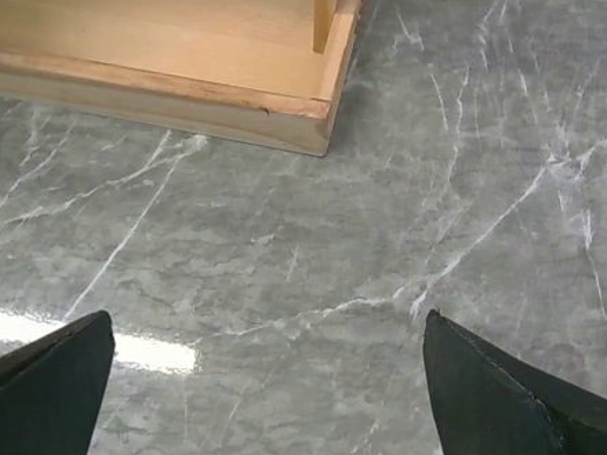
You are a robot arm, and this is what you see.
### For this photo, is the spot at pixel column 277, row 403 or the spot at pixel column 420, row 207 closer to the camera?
spot at pixel column 277, row 403

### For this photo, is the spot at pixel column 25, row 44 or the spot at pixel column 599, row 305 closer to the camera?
spot at pixel column 599, row 305

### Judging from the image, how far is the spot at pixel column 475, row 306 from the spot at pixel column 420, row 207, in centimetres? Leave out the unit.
8.6

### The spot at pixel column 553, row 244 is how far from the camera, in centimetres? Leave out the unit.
41.2

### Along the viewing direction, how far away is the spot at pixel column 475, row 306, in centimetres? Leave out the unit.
39.3

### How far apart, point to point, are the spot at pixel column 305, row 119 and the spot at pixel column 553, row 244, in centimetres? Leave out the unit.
20.8

